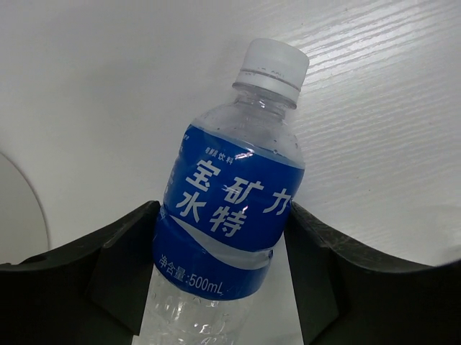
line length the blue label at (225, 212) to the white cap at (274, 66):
6.4 centimeters.
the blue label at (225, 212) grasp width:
5.3 centimeters.
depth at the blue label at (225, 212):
10.9 centimeters.
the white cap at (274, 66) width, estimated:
2.8 centimeters.
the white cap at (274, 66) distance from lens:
11.7 centimeters.
